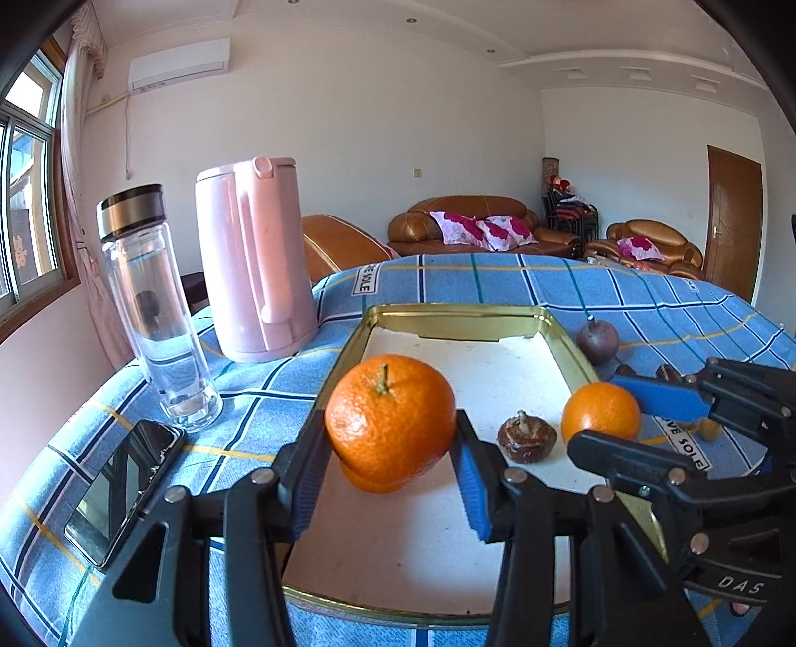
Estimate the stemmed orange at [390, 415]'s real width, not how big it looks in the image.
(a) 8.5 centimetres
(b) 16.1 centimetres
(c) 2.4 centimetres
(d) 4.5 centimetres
(d) 4.5 centimetres
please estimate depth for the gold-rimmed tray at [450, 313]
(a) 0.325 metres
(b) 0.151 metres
(a) 0.325 metres
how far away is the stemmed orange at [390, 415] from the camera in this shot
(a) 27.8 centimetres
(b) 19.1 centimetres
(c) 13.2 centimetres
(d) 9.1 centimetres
(d) 9.1 centimetres
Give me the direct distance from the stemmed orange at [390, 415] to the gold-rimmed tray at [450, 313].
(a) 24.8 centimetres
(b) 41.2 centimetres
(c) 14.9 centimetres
(a) 24.8 centimetres
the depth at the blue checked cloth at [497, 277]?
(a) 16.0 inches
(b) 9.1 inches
(a) 16.0 inches
